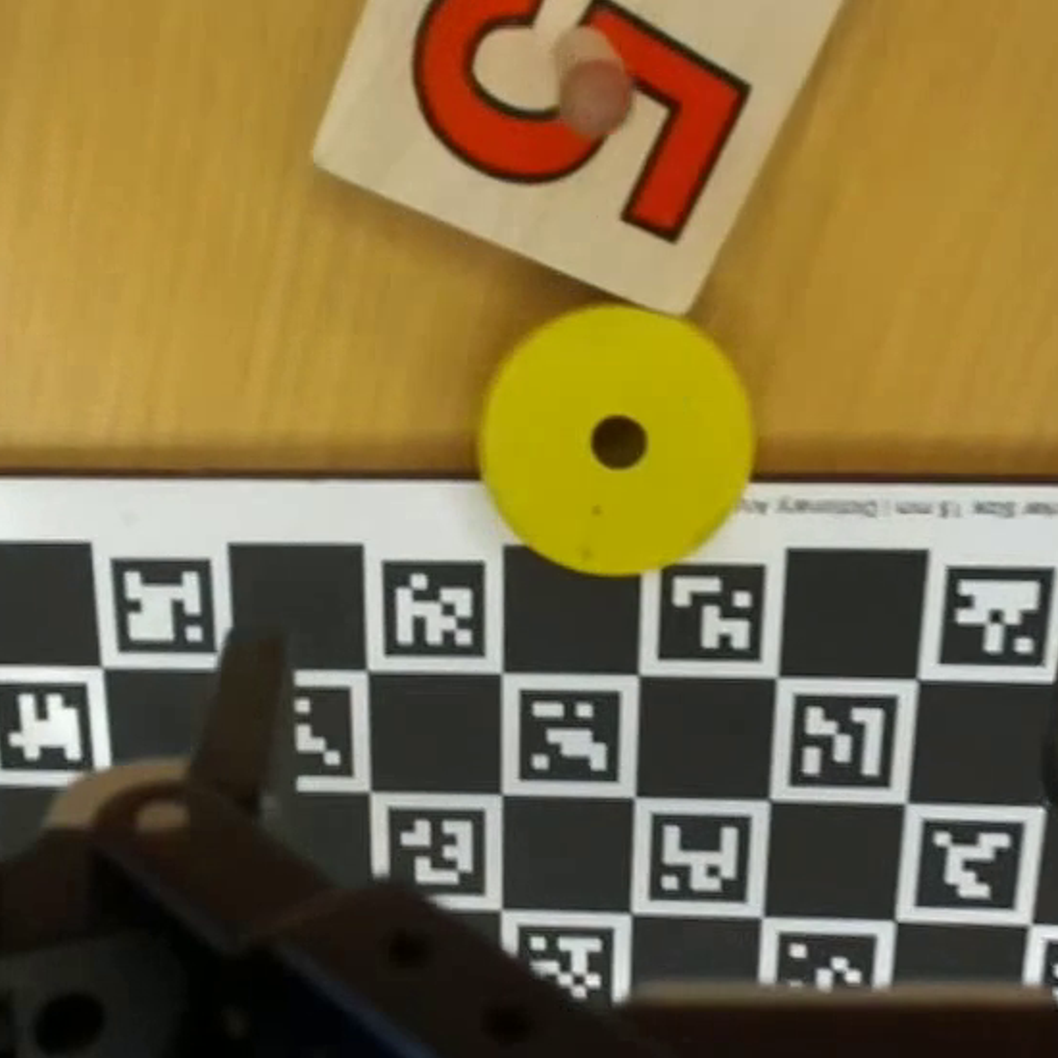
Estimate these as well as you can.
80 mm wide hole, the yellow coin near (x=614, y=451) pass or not Yes
